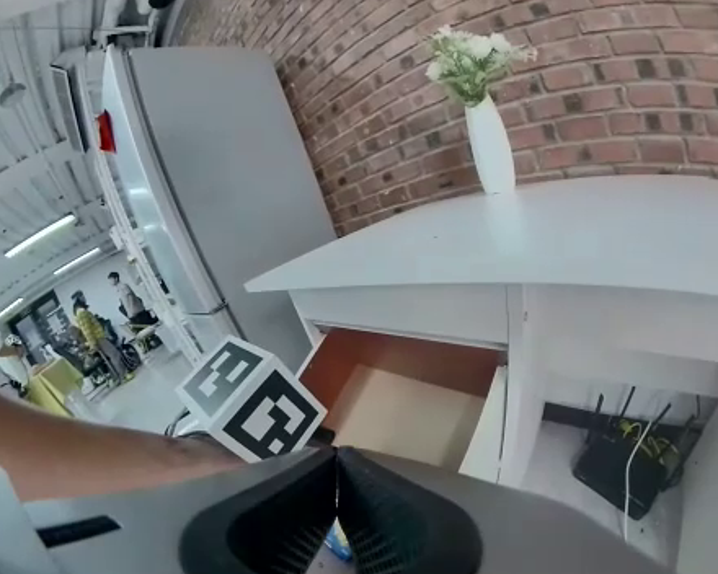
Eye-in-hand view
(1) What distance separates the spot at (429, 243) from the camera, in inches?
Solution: 7.8 in from the camera.
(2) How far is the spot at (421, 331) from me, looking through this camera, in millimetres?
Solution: Its depth is about 244 mm.
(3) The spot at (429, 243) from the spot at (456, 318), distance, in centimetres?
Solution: Just about 6.8 cm.
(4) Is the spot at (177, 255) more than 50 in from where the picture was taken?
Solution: no
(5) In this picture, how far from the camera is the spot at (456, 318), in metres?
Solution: Looks like 0.209 m.
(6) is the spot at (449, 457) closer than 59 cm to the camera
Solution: yes
